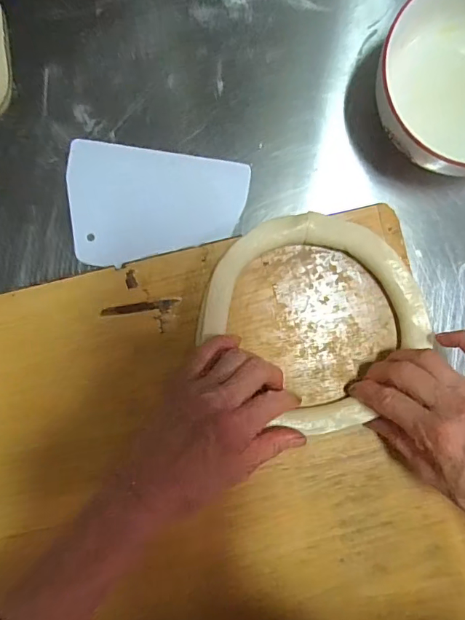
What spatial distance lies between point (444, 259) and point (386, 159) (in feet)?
0.322

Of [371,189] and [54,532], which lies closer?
[54,532]

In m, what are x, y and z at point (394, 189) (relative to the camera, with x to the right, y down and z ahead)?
(0.137, -0.103, 0.395)

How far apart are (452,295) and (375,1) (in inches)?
9.88

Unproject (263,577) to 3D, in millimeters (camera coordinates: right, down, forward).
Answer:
(26, 219, 380)

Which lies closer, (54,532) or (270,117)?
(54,532)

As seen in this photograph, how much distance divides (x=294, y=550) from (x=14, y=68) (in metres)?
0.469

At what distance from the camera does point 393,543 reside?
0.375 meters

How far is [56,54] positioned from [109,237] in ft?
0.543

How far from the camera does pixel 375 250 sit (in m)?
0.367

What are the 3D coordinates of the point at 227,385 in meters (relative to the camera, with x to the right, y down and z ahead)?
(-0.004, 0.053, 0.327)

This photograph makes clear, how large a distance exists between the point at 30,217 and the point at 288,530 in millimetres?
336

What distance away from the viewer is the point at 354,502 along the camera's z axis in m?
0.373

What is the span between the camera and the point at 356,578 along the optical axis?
374 millimetres

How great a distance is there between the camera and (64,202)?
39.3cm

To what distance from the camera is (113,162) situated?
15.44 inches

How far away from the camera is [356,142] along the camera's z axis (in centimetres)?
39.5

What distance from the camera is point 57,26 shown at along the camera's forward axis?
1.313 ft

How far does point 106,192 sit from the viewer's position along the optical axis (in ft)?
1.284

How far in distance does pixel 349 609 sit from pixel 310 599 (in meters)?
0.032

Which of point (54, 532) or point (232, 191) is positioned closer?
point (54, 532)
